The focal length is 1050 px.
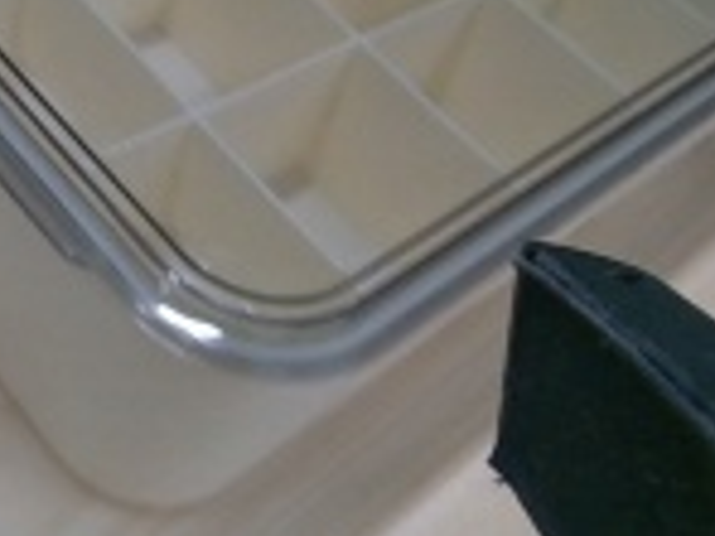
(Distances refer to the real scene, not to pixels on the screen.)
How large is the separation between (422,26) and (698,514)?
0.23 meters

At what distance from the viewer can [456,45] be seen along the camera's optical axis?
31.2cm

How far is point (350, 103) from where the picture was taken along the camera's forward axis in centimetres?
27.9

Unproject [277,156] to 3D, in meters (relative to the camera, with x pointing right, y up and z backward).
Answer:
(-0.022, 0.029, -0.276)

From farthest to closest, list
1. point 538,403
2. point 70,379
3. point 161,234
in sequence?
point 70,379
point 161,234
point 538,403

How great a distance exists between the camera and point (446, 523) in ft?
0.84

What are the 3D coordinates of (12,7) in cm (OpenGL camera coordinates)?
(-8.5, 6.5, -24.8)

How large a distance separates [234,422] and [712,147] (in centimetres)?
25.4

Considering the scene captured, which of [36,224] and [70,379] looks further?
[70,379]

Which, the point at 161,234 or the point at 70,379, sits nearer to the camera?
the point at 161,234

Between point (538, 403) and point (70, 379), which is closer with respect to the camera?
point (538, 403)

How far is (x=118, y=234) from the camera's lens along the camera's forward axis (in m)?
0.16

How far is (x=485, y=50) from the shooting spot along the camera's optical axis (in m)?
0.32

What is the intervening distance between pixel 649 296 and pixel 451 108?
0.23m

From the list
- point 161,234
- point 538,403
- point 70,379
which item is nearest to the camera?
point 538,403

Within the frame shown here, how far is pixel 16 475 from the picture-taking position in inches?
8.56

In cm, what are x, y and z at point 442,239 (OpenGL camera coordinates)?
(1.4, 0.5, -19.5)

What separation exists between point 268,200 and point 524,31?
11.8 centimetres

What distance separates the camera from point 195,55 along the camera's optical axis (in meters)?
0.31

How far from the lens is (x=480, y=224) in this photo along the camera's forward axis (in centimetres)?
20.1

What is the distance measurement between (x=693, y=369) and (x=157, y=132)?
6.22 inches

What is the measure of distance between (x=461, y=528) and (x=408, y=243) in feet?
0.31

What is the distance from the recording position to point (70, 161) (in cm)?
16.6
